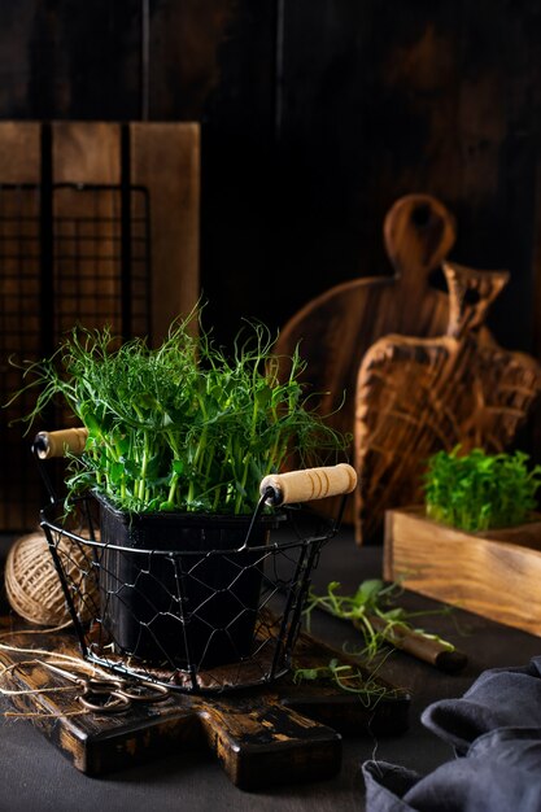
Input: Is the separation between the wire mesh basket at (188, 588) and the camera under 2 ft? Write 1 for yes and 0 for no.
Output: 0
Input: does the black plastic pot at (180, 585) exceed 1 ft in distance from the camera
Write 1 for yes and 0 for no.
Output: 1
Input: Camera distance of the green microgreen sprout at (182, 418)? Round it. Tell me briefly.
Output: The green microgreen sprout at (182, 418) sits about 3 ft away.
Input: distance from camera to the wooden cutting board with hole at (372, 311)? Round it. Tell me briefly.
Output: Roughly 5 ft.
